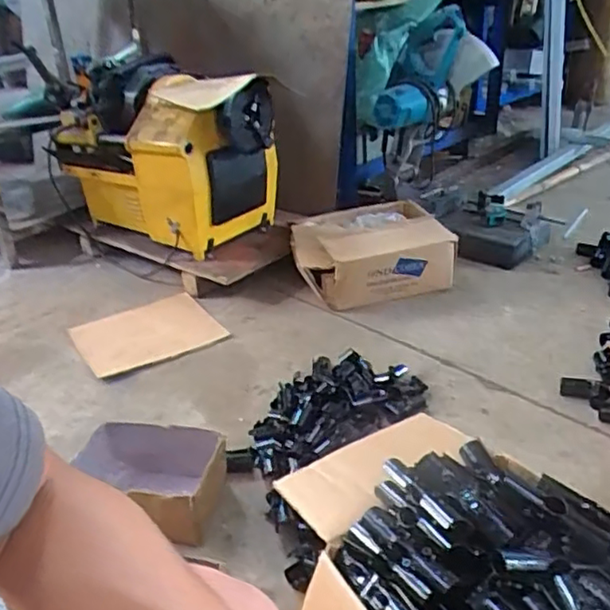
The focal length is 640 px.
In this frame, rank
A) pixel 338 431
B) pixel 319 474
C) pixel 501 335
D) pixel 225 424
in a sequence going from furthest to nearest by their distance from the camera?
pixel 501 335
pixel 225 424
pixel 338 431
pixel 319 474

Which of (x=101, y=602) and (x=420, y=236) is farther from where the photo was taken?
(x=420, y=236)

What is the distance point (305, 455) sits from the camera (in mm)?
1027

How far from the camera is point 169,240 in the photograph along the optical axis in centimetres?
168.1

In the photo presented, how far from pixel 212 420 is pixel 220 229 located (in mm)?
690

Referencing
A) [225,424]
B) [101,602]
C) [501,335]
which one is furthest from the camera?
[501,335]

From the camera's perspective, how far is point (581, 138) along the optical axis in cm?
242.7

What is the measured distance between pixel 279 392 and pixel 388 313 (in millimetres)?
409

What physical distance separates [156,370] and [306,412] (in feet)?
1.323

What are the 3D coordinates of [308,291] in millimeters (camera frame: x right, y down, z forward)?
(9, -34, 1559)

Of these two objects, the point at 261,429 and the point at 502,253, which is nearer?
the point at 261,429

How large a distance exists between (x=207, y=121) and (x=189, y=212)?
0.224 meters

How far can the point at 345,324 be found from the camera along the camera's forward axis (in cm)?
145.2

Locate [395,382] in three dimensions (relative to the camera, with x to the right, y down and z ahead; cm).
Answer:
(16.9, 14.5, 119.5)

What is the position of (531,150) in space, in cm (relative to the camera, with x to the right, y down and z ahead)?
(88.9, -60.4, 250.6)

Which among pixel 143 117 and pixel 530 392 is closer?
pixel 530 392

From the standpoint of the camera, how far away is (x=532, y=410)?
115.9cm

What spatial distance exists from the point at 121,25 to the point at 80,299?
3.722 feet

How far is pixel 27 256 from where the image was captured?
73.65 inches

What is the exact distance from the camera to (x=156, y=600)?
284 millimetres

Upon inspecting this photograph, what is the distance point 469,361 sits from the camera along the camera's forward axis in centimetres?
131.7

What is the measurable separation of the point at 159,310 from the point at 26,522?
124.0 cm

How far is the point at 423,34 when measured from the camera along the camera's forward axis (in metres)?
1.816
